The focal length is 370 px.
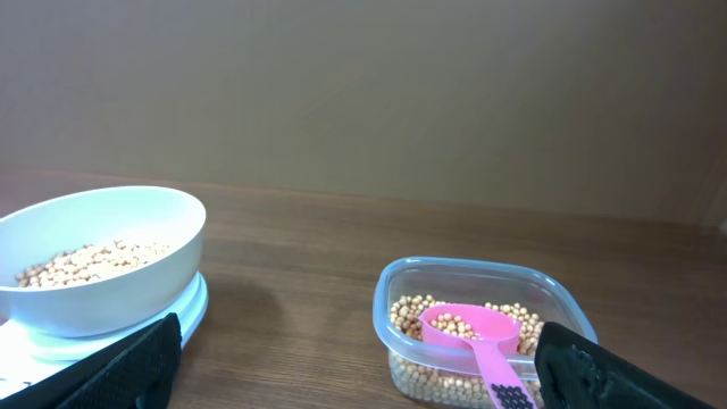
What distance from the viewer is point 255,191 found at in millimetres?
632

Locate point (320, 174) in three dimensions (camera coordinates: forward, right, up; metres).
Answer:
(0.629, -0.066, 0.050)

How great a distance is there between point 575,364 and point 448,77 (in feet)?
1.716

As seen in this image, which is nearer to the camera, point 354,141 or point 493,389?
point 493,389

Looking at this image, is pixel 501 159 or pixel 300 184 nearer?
pixel 501 159

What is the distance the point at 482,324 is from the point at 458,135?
1.127 feet

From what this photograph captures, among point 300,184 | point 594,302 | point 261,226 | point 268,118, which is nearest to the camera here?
point 594,302

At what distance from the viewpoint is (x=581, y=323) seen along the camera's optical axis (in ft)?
0.889

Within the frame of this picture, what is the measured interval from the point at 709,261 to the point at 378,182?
48.0 cm

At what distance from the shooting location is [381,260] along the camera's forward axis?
462 mm

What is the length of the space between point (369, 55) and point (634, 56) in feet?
1.217

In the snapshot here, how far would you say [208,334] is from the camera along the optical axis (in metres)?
0.338

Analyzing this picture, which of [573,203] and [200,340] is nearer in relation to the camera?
[200,340]

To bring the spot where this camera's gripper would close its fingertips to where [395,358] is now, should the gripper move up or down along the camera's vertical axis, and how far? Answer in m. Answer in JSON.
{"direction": "down", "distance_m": 0.082}

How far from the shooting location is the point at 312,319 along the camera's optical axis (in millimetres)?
362

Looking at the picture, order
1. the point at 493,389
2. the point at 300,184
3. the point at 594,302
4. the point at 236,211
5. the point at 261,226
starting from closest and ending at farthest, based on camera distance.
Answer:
the point at 493,389, the point at 594,302, the point at 261,226, the point at 236,211, the point at 300,184

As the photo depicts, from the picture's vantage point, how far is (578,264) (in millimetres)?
478

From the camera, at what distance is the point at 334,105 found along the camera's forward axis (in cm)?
57.7

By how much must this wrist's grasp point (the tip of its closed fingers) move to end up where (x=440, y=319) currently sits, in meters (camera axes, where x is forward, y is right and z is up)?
(0.218, 0.069, -0.064)

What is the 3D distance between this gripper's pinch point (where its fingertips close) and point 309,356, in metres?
0.252

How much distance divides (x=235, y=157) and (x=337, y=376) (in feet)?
1.442

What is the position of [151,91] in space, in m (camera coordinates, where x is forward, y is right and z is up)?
(0.594, -0.338, 0.183)

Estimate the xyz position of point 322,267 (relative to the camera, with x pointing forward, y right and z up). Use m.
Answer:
(0.442, -0.045, -0.076)

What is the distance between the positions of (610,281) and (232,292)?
0.447 meters

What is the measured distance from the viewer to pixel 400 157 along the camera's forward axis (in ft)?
1.978

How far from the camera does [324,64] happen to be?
552 millimetres

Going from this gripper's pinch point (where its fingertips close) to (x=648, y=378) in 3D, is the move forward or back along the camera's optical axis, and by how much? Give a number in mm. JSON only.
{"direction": "back", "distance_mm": 30}
